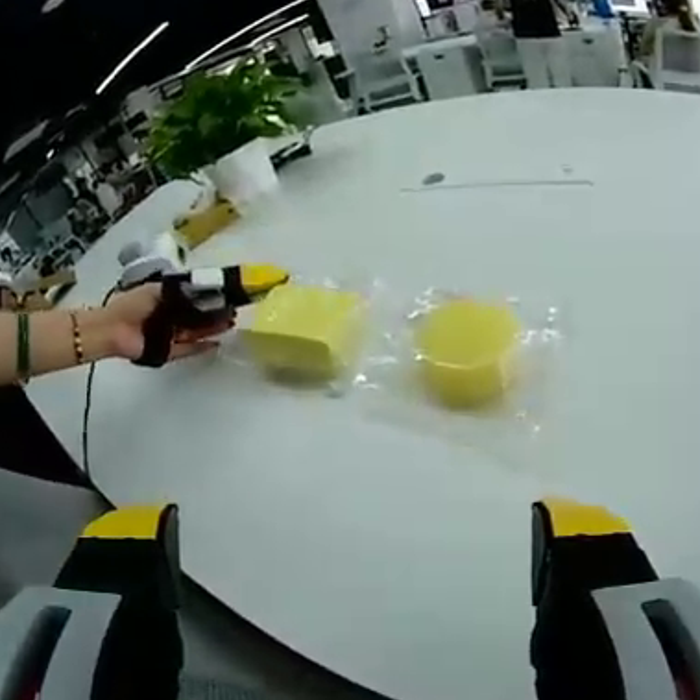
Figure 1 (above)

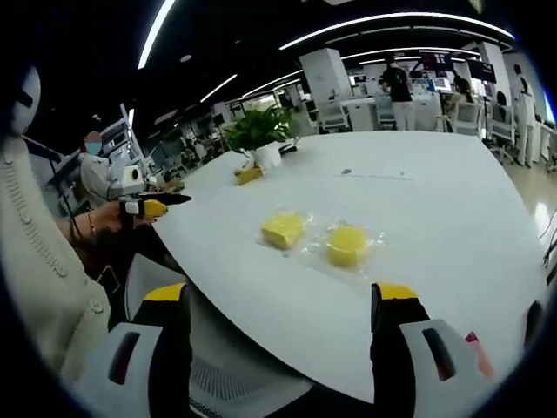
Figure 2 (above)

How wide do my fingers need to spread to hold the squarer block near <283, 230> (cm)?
9.5
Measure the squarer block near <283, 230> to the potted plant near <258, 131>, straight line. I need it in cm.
57.3
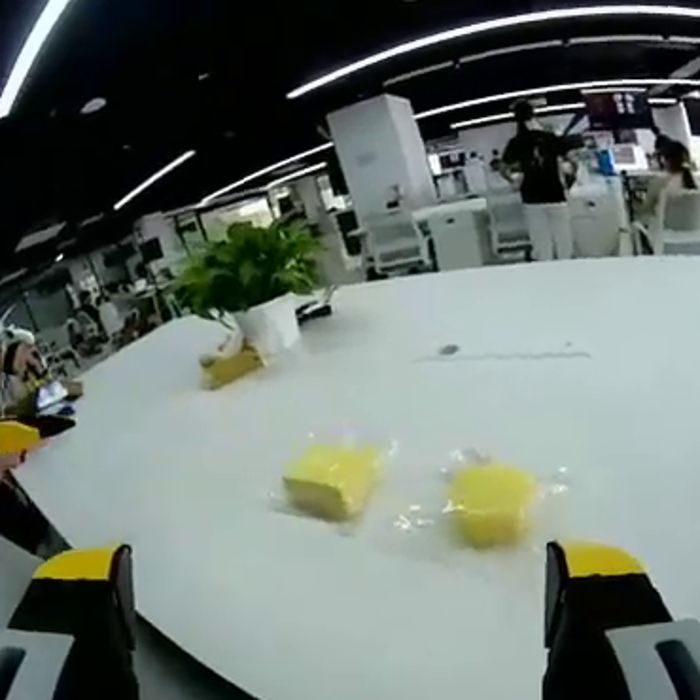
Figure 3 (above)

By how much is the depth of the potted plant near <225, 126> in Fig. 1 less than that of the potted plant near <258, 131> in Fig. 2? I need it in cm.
12.6
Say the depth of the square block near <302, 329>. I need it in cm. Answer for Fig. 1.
34.4
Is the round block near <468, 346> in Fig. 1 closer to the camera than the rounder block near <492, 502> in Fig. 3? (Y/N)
Y
